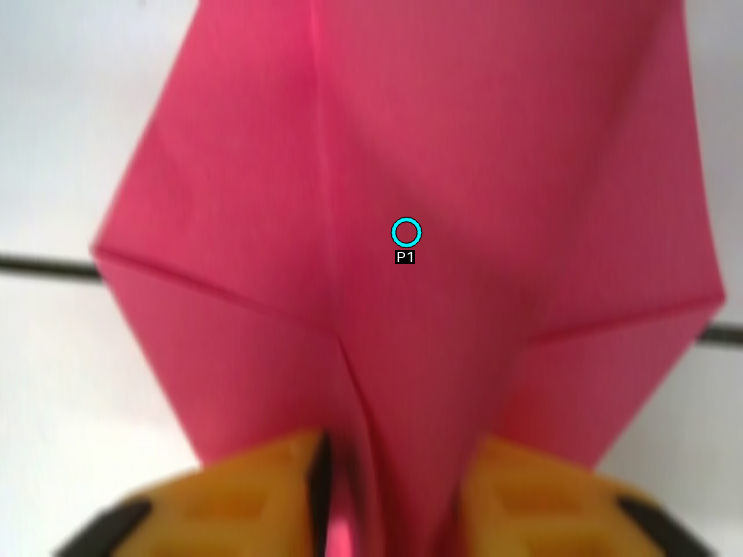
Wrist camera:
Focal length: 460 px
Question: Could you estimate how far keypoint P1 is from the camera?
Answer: 75 mm

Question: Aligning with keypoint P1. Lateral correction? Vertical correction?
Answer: 4 mm to the right; 46 mm up

